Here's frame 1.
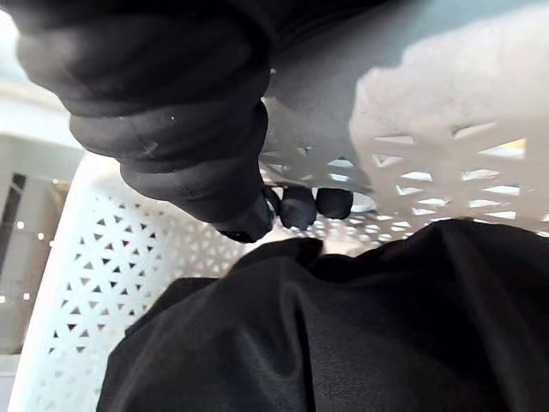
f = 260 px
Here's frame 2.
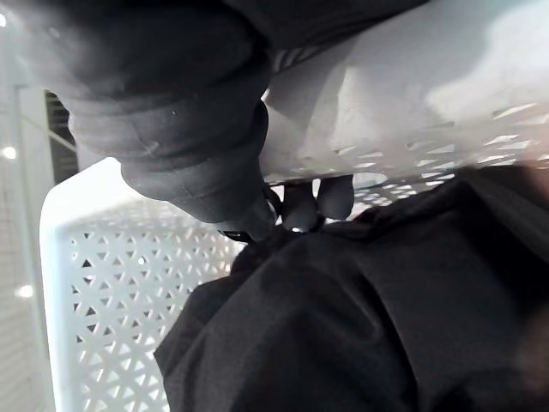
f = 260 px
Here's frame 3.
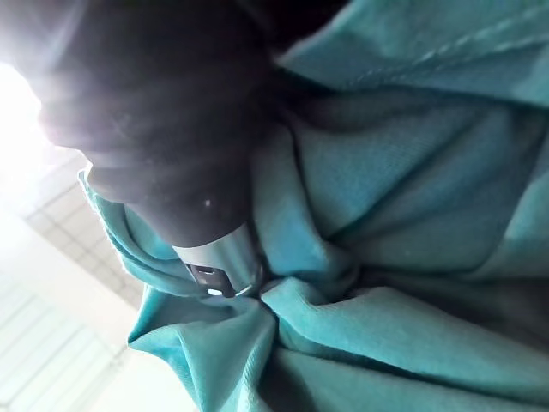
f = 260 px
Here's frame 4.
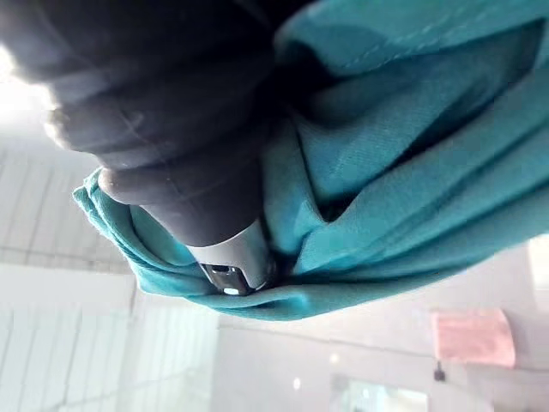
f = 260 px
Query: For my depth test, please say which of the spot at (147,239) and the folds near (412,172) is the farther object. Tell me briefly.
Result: The farther one is the spot at (147,239).
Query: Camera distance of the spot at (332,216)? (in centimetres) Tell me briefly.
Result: That's 6.9 centimeters.
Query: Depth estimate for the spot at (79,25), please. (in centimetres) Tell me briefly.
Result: 4.1 centimeters.
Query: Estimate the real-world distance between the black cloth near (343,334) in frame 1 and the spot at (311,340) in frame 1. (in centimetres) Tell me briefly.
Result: Around 0.9 centimeters.
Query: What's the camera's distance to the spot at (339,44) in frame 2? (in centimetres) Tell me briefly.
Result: It's roughly 6.2 centimeters from the lens.
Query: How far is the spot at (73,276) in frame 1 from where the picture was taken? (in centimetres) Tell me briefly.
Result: Depth: 14.8 centimeters.
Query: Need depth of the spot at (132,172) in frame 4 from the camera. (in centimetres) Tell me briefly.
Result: It's roughly 6.2 centimeters from the lens.
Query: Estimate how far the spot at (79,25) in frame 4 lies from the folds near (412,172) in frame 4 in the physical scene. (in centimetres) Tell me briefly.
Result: 6.9 centimeters or so.
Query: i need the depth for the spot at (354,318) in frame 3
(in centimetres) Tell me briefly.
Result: The spot at (354,318) in frame 3 sits about 6.1 centimeters away.
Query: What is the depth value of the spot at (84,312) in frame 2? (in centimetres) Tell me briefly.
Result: Its depth is about 15.9 centimeters.
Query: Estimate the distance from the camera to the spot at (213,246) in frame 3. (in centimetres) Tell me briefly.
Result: That's 7.2 centimeters.
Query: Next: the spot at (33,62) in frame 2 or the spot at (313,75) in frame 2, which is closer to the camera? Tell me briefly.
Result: The spot at (33,62) in frame 2.
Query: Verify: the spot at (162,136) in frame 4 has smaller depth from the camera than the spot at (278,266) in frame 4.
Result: Yes
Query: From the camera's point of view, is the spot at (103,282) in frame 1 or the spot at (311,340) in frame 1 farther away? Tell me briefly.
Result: The spot at (103,282) in frame 1.
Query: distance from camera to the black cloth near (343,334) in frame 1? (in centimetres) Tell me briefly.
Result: Maybe 7.1 centimeters.
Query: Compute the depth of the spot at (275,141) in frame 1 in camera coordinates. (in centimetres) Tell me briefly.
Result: 9.3 centimeters or so.
